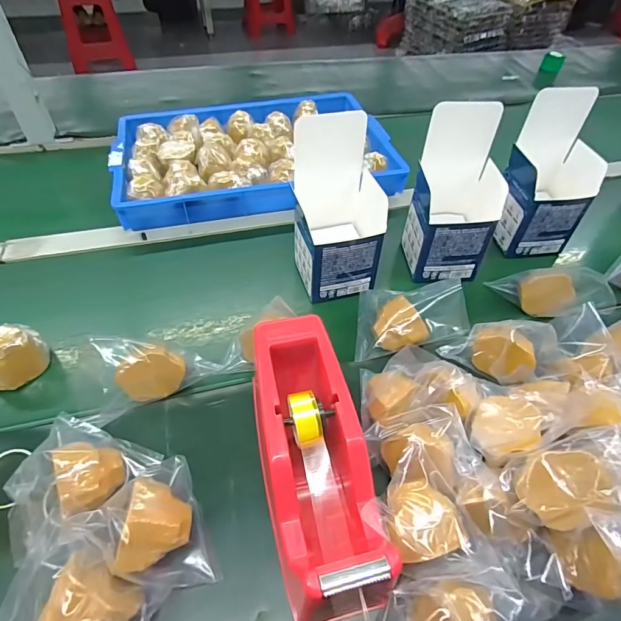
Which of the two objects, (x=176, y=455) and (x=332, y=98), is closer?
(x=176, y=455)

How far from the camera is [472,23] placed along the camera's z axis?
171.1cm

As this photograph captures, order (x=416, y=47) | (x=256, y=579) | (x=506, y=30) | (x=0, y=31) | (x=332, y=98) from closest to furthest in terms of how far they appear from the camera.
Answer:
(x=256, y=579) → (x=0, y=31) → (x=332, y=98) → (x=506, y=30) → (x=416, y=47)

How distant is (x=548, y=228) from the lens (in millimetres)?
501

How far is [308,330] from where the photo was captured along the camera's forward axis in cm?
32.9

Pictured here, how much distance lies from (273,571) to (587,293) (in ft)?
1.374

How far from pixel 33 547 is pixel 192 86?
83.0 centimetres

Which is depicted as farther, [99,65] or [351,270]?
[99,65]

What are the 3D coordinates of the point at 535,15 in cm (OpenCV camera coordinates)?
(99.2, -130.1, 175.6)

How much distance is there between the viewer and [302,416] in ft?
0.923

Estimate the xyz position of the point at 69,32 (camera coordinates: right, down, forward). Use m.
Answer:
(-1.216, -1.404, 2.012)

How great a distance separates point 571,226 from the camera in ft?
1.647

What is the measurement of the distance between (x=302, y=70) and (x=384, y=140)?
397 millimetres

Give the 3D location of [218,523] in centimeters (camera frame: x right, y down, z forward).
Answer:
(-7.3, 16.8, 31.4)

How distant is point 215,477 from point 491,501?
21.6 cm

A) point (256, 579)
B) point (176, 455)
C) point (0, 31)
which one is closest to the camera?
point (256, 579)

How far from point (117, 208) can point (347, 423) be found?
0.406m

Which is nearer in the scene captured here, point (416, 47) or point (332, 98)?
point (332, 98)

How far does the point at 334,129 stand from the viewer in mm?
411

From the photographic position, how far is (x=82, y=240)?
1.696 feet

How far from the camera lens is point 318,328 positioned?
1.085 ft

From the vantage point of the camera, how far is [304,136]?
0.403m

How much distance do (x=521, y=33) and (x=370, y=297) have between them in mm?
2030
